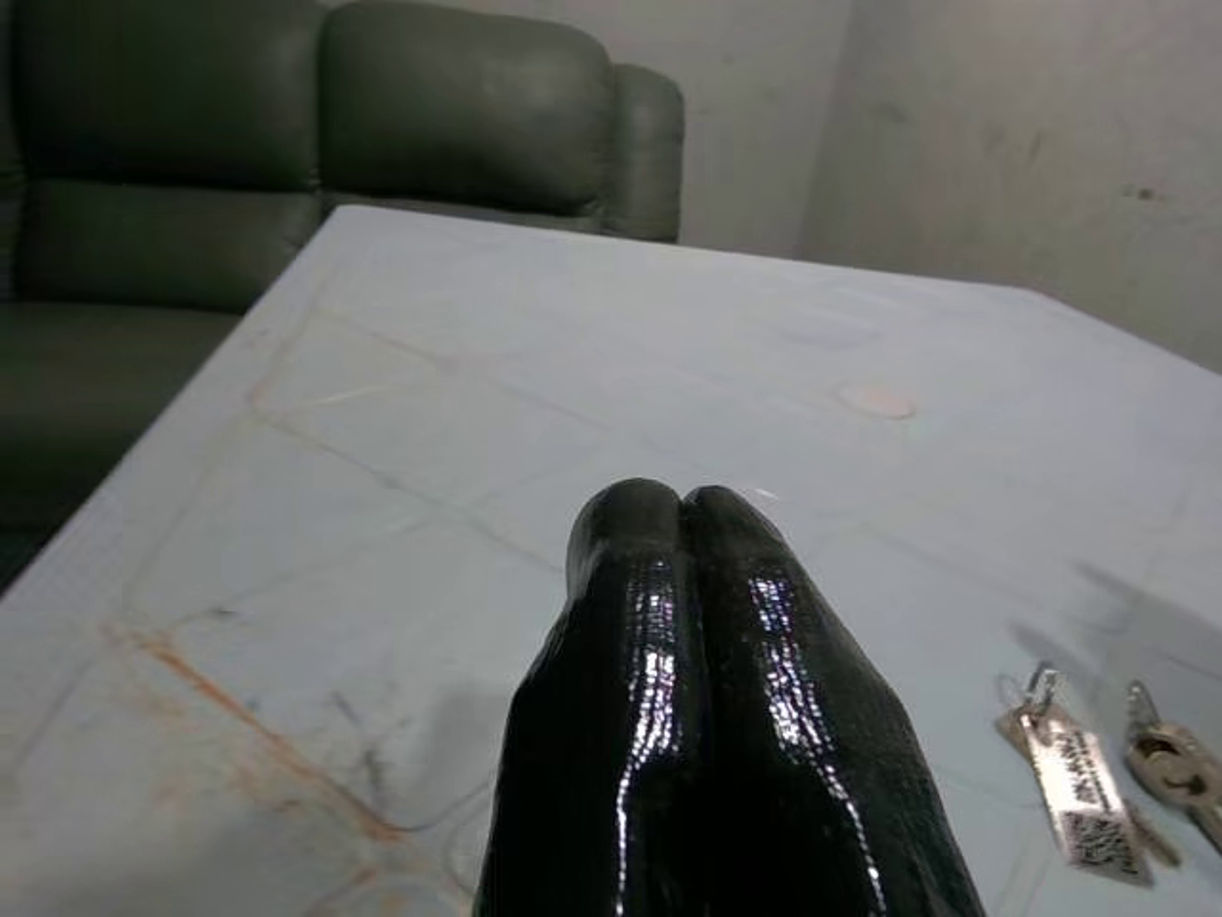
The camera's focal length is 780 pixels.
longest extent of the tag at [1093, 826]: 53 millimeters
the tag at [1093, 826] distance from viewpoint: 207 millimeters
